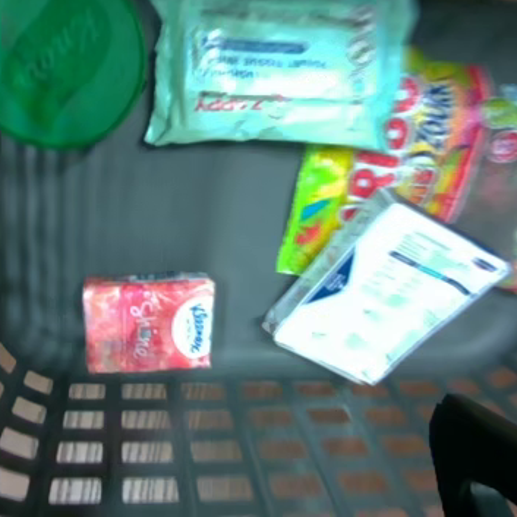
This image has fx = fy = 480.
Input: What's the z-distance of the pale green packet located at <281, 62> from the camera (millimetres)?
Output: Depth: 226 millimetres.
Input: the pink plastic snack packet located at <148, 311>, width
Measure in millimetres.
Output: 73 millimetres
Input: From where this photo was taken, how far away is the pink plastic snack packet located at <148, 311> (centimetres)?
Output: Roughly 27.2 centimetres.
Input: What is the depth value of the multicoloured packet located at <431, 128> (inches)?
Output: Roughly 9.6 inches from the viewpoint.
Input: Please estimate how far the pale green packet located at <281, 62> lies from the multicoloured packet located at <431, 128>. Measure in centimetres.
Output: I'd say 8.7 centimetres.
